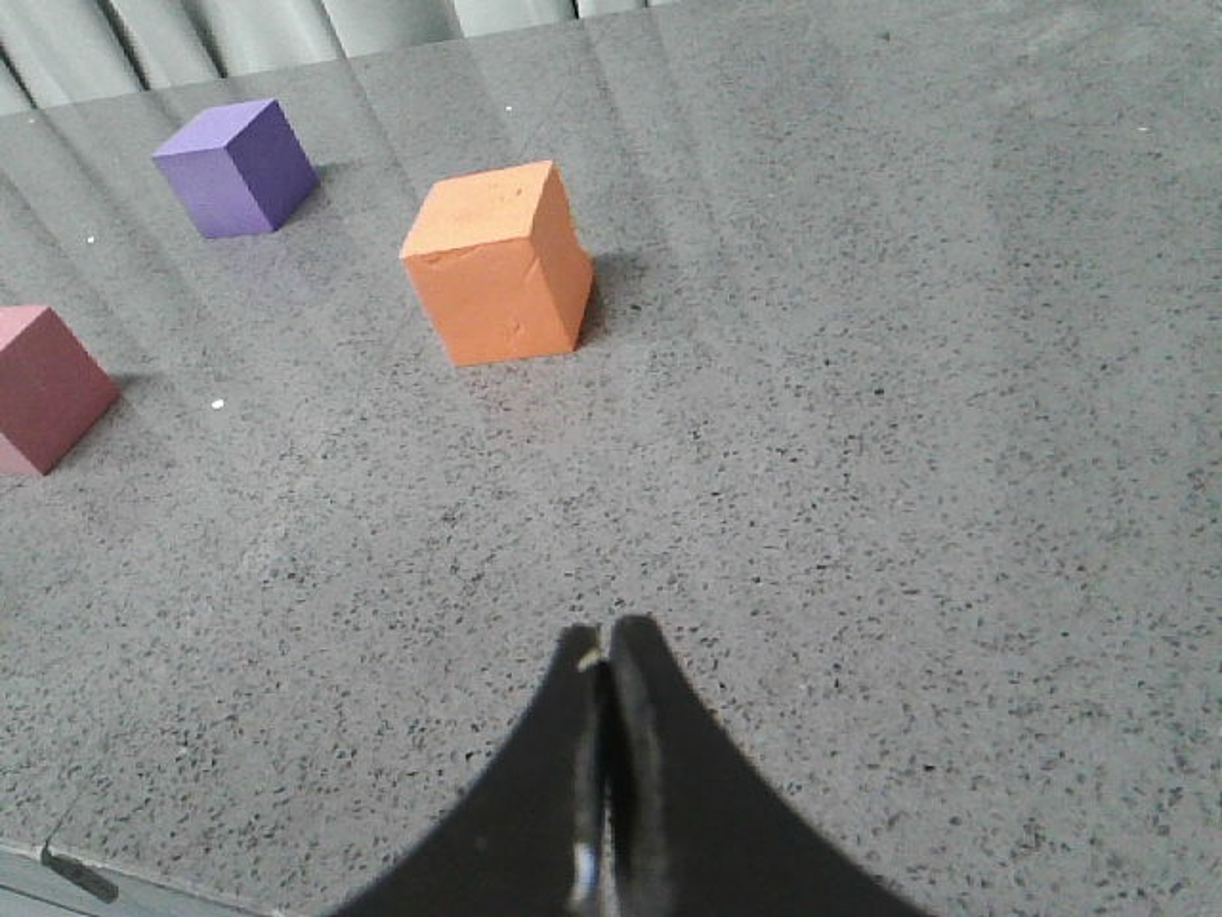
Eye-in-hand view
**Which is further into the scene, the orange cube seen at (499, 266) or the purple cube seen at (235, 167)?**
The purple cube

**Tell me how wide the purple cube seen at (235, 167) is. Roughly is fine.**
3 inches

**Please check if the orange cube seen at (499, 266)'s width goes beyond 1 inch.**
Yes

